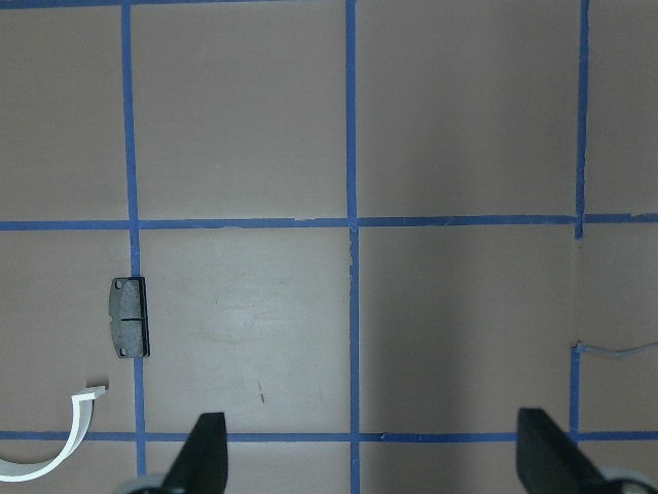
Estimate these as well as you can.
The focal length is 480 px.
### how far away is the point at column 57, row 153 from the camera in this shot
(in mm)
From the viewpoint of this photo, the point at column 57, row 153 is 520 millimeters away.

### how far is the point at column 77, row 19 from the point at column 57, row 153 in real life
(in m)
The Euclidean distance from the point at column 57, row 153 to the point at column 77, row 19 measures 0.146 meters.

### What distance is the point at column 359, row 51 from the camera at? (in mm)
The distance from the camera to the point at column 359, row 51 is 506 millimeters.

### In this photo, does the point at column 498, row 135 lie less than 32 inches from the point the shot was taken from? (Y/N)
Y.

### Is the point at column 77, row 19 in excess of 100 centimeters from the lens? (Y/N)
N.

